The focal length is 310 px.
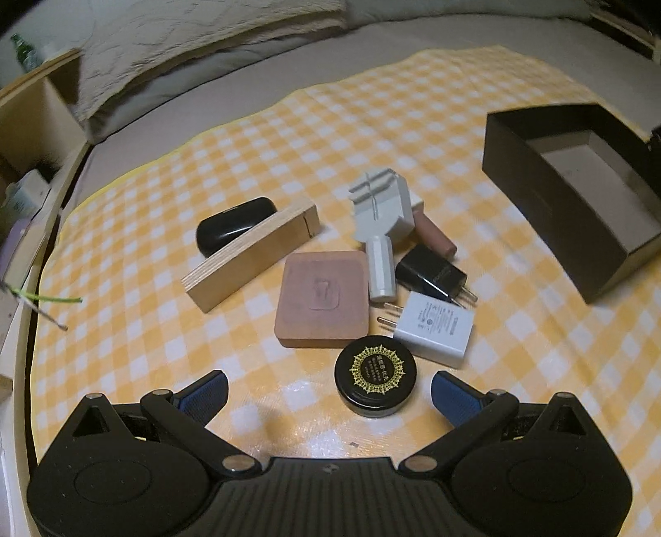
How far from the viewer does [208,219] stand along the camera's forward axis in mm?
261

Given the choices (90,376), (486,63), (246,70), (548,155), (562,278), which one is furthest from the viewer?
(246,70)

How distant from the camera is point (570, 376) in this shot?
0.534ft

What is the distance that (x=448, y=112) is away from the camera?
0.329 metres

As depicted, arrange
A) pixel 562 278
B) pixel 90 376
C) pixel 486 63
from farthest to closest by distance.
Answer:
1. pixel 486 63
2. pixel 90 376
3. pixel 562 278

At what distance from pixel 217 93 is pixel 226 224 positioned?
0.476m

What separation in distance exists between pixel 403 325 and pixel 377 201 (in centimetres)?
10.5

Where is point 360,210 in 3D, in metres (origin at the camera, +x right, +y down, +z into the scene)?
(0.025, -0.076, 0.249)

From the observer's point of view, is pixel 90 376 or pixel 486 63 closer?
pixel 90 376

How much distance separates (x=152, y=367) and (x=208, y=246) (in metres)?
0.114

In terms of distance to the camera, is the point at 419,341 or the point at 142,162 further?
the point at 142,162

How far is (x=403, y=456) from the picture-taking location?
164 mm

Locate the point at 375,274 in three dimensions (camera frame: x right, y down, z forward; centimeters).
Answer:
(3.2, -1.9, 21.4)

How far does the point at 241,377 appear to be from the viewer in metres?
0.205

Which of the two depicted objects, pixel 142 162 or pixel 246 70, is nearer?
pixel 142 162

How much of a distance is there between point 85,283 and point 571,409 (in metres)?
0.430

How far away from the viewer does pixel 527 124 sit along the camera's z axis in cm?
23.3

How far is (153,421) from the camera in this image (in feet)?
0.252

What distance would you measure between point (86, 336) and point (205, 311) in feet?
0.504

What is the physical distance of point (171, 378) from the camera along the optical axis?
211mm

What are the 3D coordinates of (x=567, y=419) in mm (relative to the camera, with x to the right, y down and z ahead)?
(75, 37, 71)

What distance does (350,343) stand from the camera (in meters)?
0.201

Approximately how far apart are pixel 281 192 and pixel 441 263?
0.183 meters
